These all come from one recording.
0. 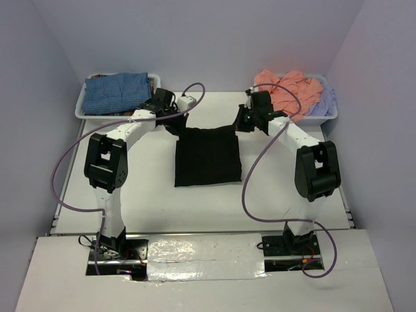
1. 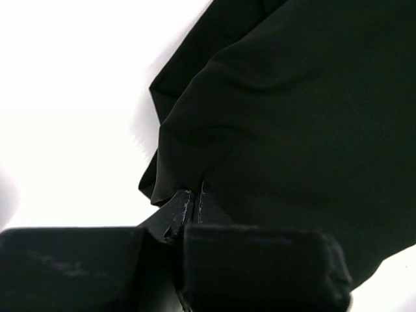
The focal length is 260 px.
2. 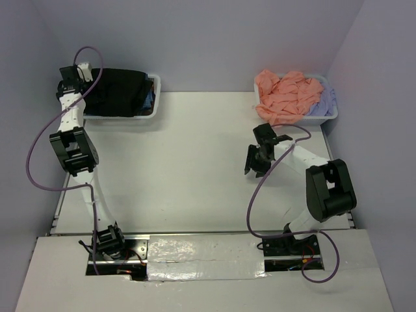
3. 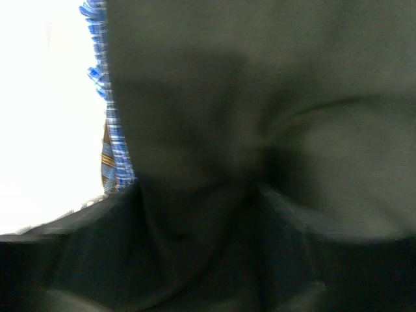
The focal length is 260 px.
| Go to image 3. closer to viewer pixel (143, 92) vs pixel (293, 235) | pixel (293, 235) |
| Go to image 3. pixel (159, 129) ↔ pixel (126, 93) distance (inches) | 0.9 |
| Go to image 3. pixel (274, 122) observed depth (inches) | 5.2 |
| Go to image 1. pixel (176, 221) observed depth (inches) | 3.4 |
